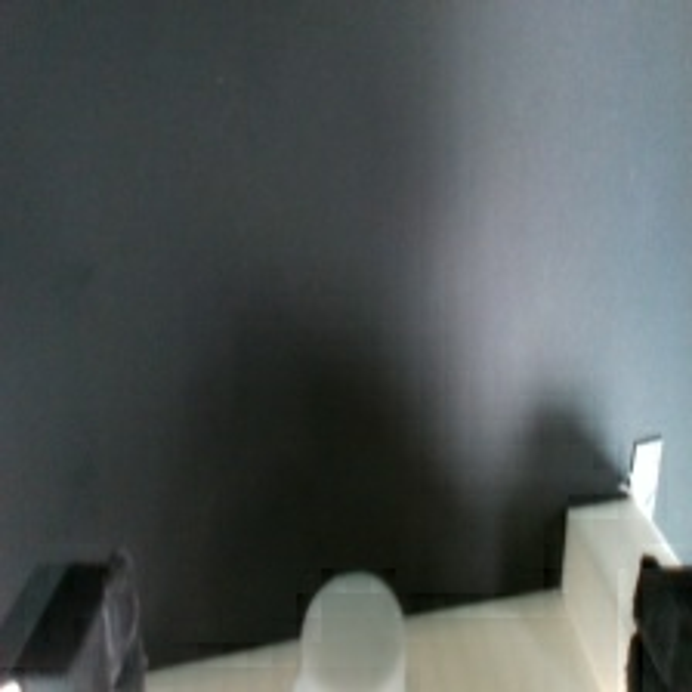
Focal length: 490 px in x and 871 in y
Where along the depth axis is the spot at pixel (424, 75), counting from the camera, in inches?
4.1 inches.
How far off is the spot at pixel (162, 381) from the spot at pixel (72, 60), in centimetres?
4.1 centimetres.
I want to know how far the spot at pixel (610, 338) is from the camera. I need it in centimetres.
12.2 centimetres.
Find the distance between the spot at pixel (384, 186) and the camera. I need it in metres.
0.107 metres.
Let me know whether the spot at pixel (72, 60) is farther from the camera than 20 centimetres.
No.
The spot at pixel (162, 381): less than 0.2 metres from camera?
Yes.
